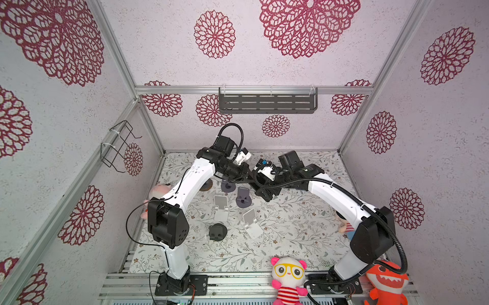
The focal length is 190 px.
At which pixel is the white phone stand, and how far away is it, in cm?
(252, 225), 90.1 cm
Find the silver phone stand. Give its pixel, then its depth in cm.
(221, 202), 91.4 cm
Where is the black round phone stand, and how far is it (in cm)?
(218, 232), 84.8 cm
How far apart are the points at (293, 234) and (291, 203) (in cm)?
16.7
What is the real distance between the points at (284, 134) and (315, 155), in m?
0.243
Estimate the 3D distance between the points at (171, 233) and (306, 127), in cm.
98.0
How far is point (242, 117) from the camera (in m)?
1.099
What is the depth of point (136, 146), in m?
0.997
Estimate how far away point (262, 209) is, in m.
0.977
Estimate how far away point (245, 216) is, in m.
0.826
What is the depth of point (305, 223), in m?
0.928
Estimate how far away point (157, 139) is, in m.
1.183
